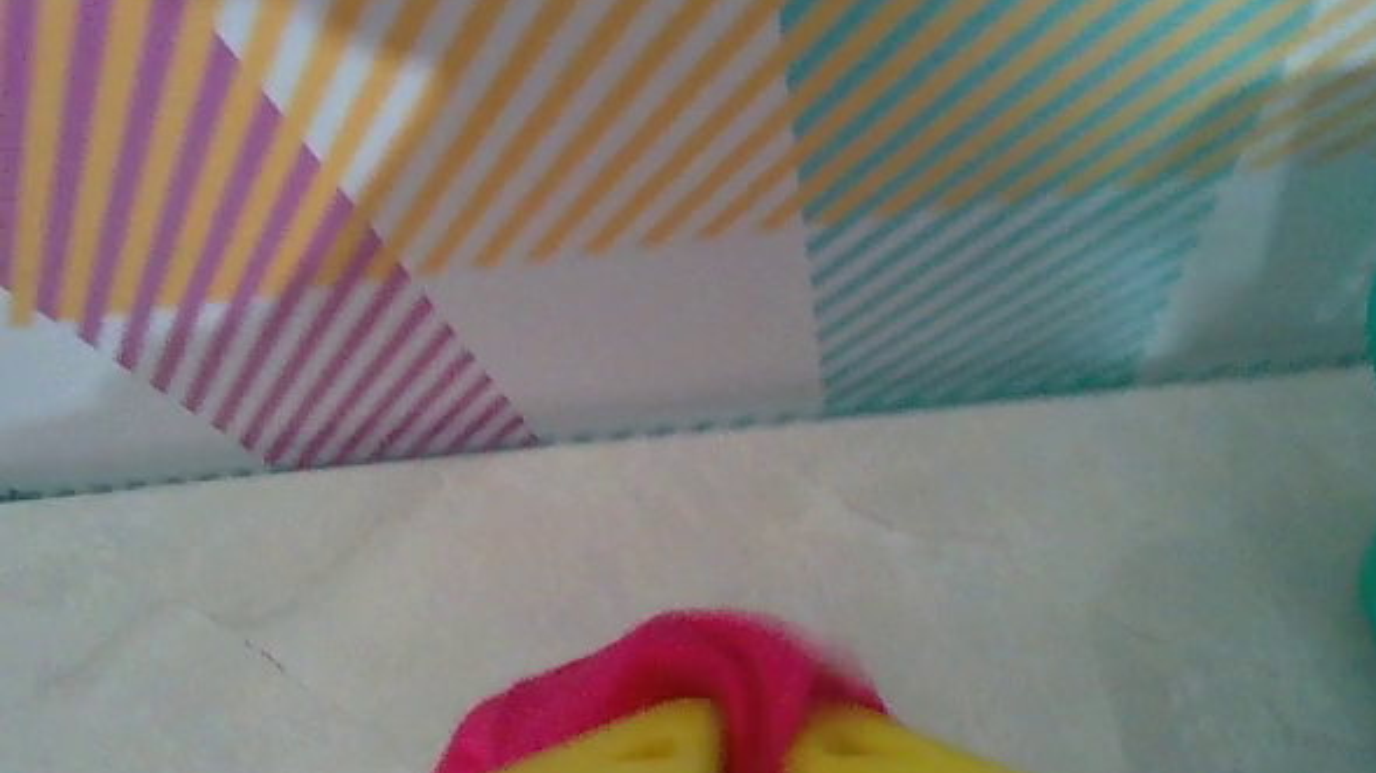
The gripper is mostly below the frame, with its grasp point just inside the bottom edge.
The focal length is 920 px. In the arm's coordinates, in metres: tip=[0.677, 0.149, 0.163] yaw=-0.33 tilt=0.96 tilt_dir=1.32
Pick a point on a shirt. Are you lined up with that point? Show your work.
Shirt: pixel (678, 666)
Going straight down, the gripper lands at: (751, 746)
Error right in the picture: about -0.009 m
Error up in the picture: about 0.010 m
Picture right, in the arm's axes = (cos(yaw), sin(yaw)) = (cos(-0.33), sin(-0.33)) = (0.946, -0.324)
Picture up, in the arm's axes = (-sin(yaw), cos(yaw)) = (0.324, 0.946)
Move = error right * picture right + error up * picture up = -0.009 * (0.946, -0.324) + 0.010 * (0.324, 0.946) = (-0.005, 0.012) m
New position = tip + move = (0.677, 0.149) + (-0.005, 0.012) = (0.672, 0.161) m
Distance to move = sqrt((-0.005)^2 + 0.012^2) = 0.013 m
Lined up (within 0.02 m)? 0.013 < 0.02, so yes
